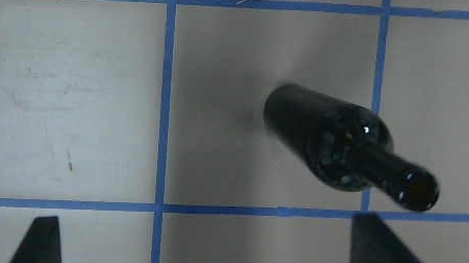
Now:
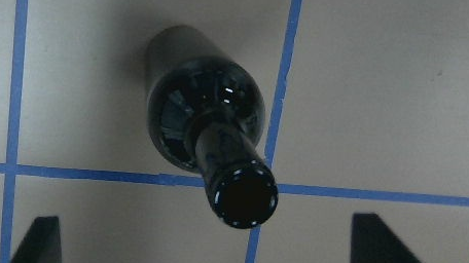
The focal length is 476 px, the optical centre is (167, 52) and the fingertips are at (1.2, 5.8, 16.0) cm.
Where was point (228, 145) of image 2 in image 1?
[392, 159]
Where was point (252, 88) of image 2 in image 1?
[382, 124]
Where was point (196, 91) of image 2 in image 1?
[343, 131]
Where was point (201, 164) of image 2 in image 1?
[374, 176]
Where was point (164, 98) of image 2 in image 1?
[318, 137]
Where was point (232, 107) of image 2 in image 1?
[372, 139]
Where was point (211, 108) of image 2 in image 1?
[360, 141]
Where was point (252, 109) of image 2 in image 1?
[386, 139]
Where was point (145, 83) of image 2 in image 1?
[271, 131]
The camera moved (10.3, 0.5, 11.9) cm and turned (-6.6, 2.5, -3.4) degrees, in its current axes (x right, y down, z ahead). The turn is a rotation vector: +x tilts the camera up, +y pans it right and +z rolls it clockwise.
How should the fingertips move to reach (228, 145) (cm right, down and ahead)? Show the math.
Match in image 1: (392, 159)
Lens distortion: small
With the camera's turn undone = (392, 159) rotated by (6.6, -2.5, 3.4) degrees = (358, 113)
Disparity in x = 358 − 228 = 130 px
Pixels from centre = 358 − 167 = 191 px
Depth = (focal length × move right − pixels from centre × move ahead) ÷ disparity = (476 × 10.3 − 191 × 11.9) ÷ 130 = (4902.8 − 2272.9) ÷ 130 = 2629.9 ÷ 130 = 20.2 cm
Right of the camera = (x − centre x) × depth ÷ focal length = (228 − 167) × 20.2 ÷ 476 = 2.6 cm
Down from the camera = (y − centre y) × depth ÷ focal length = (145 − 52) × 20.2 ÷ 476 = 3.9 cm
Offset = (right, down, depth) − fingertips = (2.6, 3.9, 20.2) − (1.2, 5.8, 16.0) = (1.4, -1.9, 4.2) cm
Between the fingers? no
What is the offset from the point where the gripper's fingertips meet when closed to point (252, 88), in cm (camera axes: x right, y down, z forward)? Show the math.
Match in image 1: (382, 124)
Lens distortion: small
With the camera's turn undone = (382, 124) rotated by (6.6, -2.5, 3.4) degrees = (352, 79)
Disparity in x = 352 − 252 = 100 px
Pixels from centre = 352 − 167 = 185 px
Depth = (focal length × move right − pixels from centre × move ahead) ÷ disparity = (476 × 10.3 − 185 × 11.9) ÷ 100 = (4902.8 − 2201.5) ÷ 100 = 2701.3 ÷ 100 = 27.0 cm
Right of the camera = (x − centre x) × depth ÷ focal length = (252 − 167) × 27.0 ÷ 476 = 4.8 cm
Down from the camera = (y − centre y) × depth ÷ focal length = (88 − 52) × 27.0 ÷ 476 = 2.0 cm
Offset = (right, down, depth) − fingertips = (4.8, 2.0, 27.0) − (1.2, 5.8, 16.0) = (3.6, -3.8, 11.0) cm
Between the fingers? no
